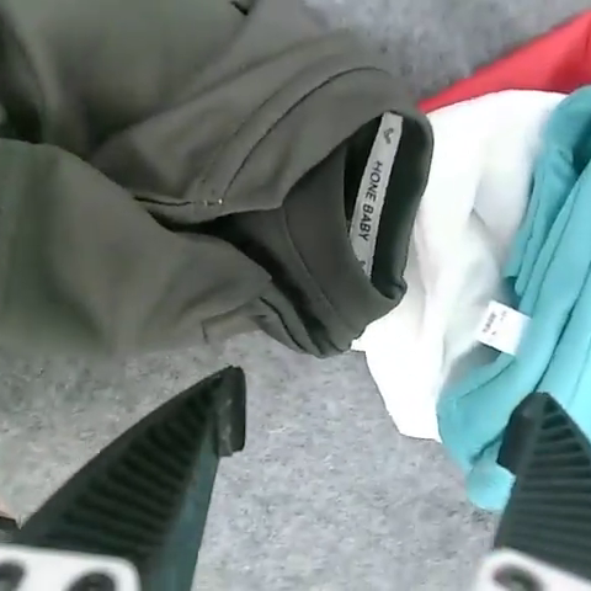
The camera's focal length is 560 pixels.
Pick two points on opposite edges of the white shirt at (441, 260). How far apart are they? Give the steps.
Real size ≈ 13.1 cm
Edge pixels: (388, 412), (501, 91)
Size in the image = √((501 − 388)² + (412 − 91)²) = 340 px
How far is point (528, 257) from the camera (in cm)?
18.2
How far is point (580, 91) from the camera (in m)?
0.164
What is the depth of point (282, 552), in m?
0.261
